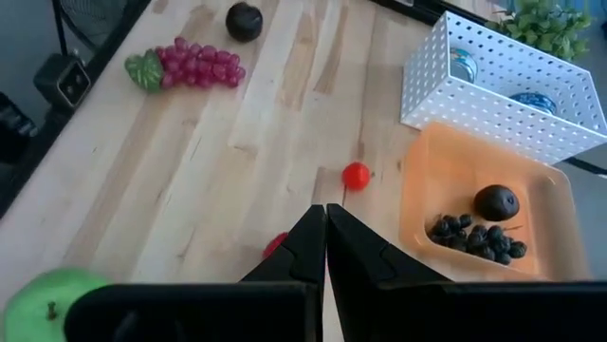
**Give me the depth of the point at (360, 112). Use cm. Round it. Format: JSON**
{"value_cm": 51}

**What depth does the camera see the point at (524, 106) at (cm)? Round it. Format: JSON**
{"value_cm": 43}

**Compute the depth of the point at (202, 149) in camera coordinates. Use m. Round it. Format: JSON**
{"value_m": 0.41}

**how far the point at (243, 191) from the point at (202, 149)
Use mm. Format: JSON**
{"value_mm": 78}

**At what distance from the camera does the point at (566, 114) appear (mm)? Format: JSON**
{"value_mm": 524}

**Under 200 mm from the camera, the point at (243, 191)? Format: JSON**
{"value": false}

